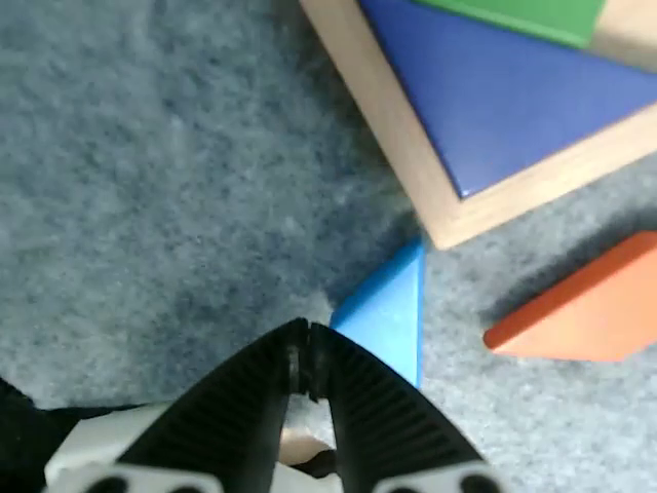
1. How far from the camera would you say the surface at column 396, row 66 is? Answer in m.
0.093
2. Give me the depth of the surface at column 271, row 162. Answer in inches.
4.4
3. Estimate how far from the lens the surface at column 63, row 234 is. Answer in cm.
12.5
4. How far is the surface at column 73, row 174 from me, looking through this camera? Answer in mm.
117
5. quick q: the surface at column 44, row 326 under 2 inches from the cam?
no
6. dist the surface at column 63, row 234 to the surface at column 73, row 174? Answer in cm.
1.9
